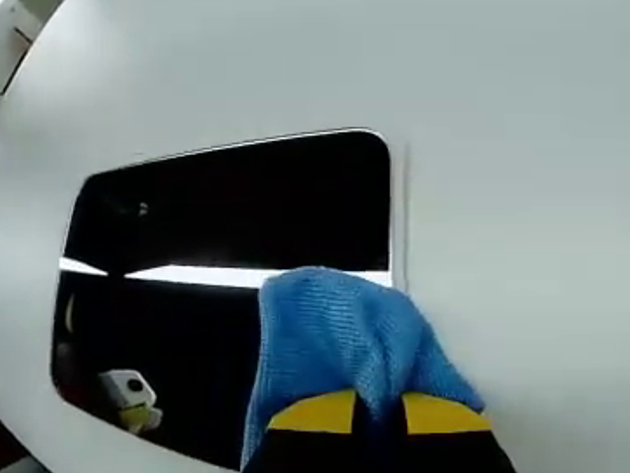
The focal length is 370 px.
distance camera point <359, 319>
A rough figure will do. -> 11 centimeters
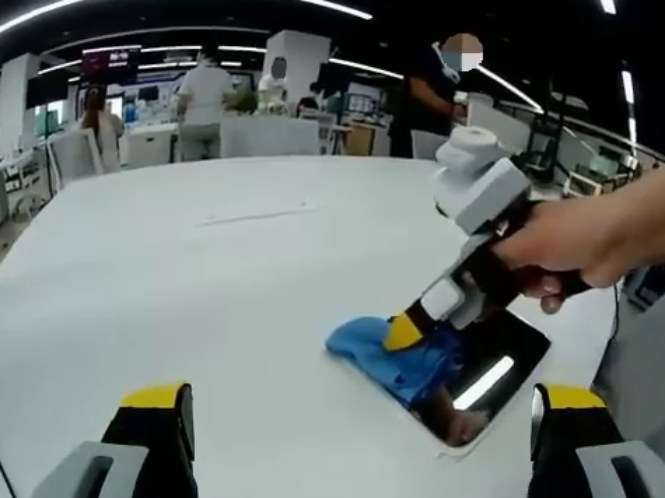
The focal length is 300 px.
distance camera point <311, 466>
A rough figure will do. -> 17 centimeters
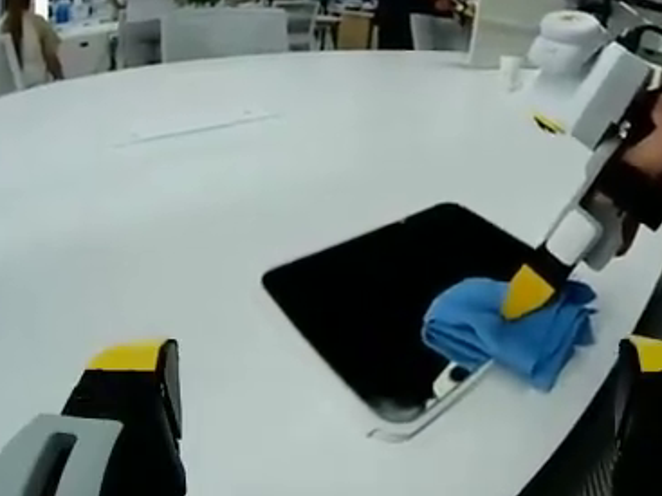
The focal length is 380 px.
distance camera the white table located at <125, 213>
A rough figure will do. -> 37 centimeters
